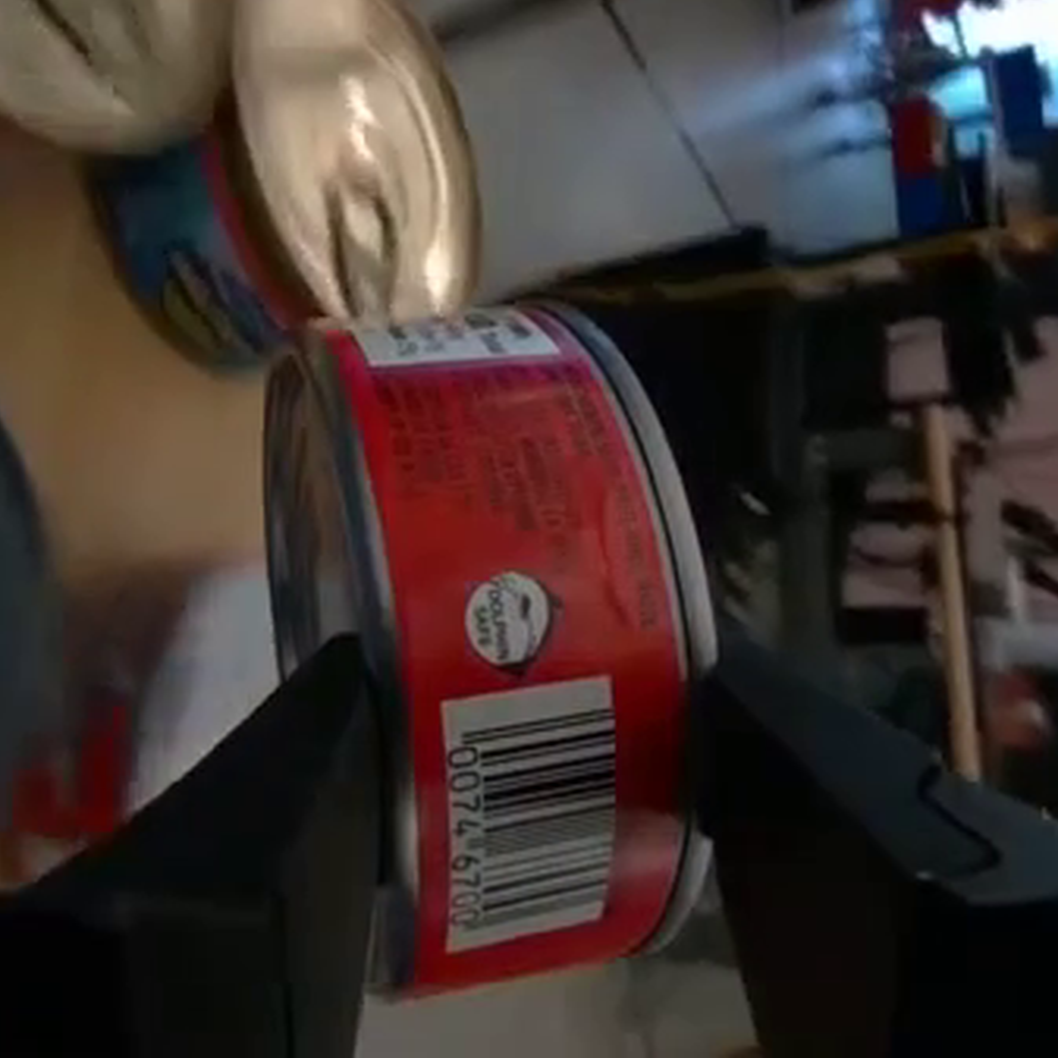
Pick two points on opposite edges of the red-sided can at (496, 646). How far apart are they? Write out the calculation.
Physical span ≈ 6.6 cm
Edges: (434, 321), (558, 969)
Span in pixels = √((558 − 434)² + (969 − 321)²) = 660 px
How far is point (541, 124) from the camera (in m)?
2.564
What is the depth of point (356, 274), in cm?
20.3
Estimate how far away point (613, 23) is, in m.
3.132
